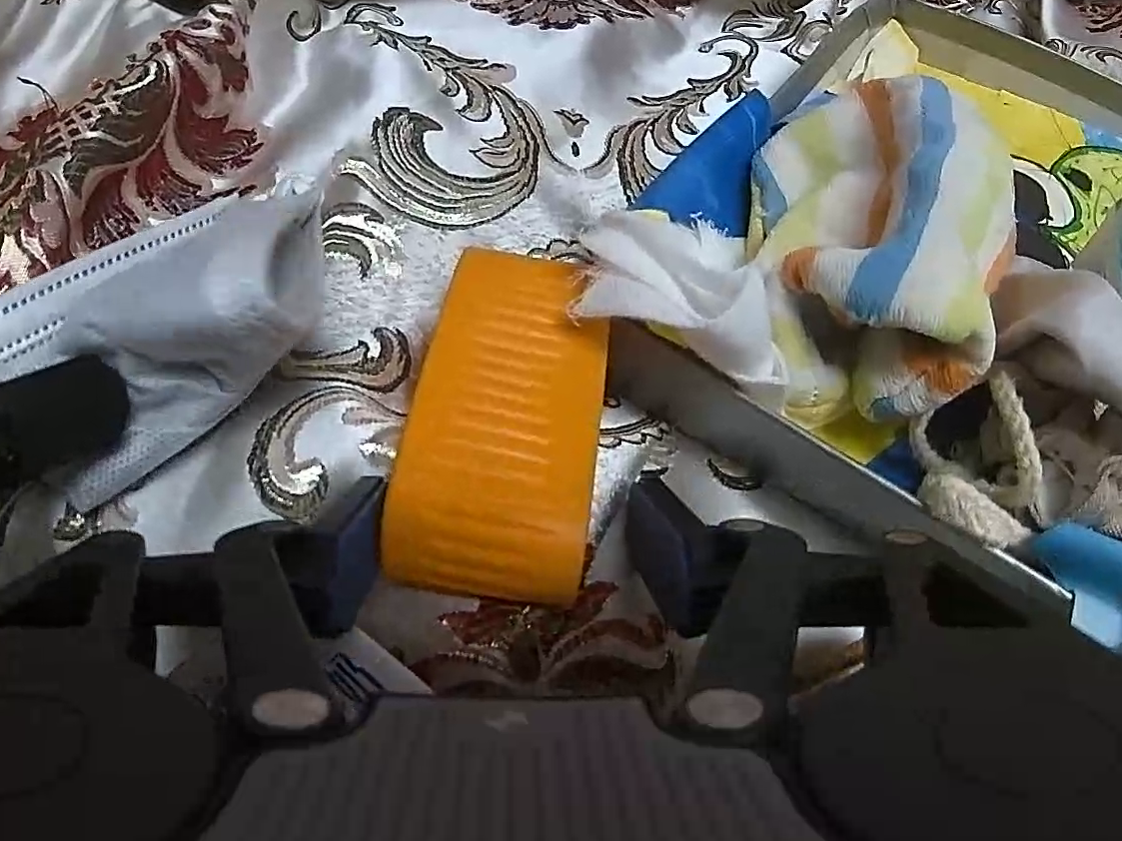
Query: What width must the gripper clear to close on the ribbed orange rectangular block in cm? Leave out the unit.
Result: 4.0
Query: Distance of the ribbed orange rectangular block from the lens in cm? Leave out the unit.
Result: 14.8
